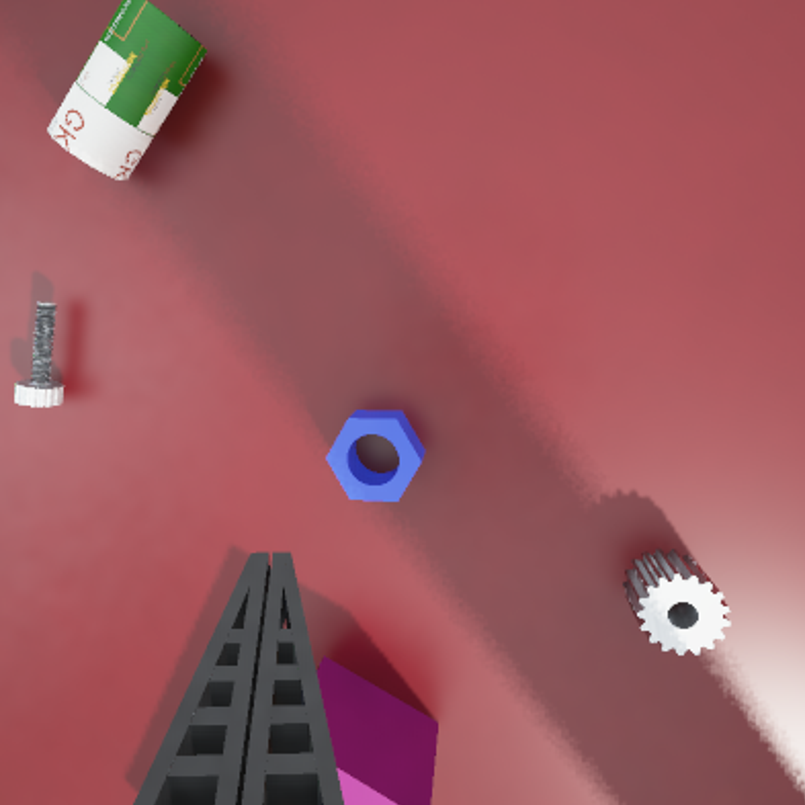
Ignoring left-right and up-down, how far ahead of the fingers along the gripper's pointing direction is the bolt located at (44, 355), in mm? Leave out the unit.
159
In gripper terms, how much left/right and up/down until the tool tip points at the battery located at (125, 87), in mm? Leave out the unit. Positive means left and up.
[63, 70]
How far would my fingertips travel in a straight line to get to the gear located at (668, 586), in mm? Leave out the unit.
165
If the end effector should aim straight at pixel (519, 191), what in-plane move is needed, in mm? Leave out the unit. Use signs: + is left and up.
[-82, 36]
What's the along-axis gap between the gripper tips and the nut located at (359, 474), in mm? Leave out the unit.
113
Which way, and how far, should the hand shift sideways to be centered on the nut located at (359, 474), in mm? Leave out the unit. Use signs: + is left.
-21
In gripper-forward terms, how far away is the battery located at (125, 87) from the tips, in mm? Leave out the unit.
165
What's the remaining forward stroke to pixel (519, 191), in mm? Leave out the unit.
148
